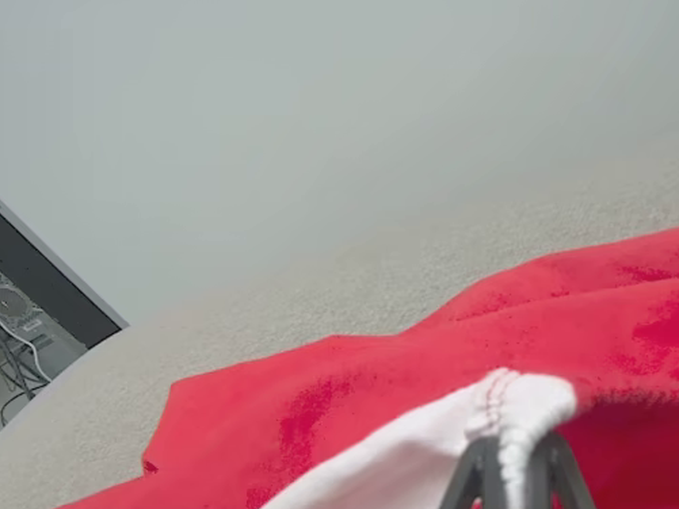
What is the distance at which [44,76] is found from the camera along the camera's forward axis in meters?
0.90

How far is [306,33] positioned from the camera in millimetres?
727

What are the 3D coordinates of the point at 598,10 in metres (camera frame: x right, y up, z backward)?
(0.217, 0.208, -0.579)

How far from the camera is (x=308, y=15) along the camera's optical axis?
0.72 meters

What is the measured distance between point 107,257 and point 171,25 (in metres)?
0.36

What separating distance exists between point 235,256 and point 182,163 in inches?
5.11

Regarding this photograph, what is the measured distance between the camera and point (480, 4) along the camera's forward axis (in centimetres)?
62.9

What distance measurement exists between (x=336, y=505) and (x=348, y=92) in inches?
25.44

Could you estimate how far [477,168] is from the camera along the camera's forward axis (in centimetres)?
70.9

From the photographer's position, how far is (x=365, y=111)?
0.74 meters

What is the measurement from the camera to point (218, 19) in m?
0.77

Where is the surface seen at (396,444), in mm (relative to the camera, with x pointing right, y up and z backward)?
(9, -34, -119)

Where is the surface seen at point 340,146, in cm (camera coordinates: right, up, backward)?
(0.5, 11.3, -77.7)

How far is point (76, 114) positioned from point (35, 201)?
0.15 meters

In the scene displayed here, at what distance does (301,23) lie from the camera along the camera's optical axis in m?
0.72

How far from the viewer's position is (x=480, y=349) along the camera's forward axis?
0.17 metres

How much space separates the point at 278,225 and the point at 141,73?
0.21m

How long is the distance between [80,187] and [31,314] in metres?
0.57
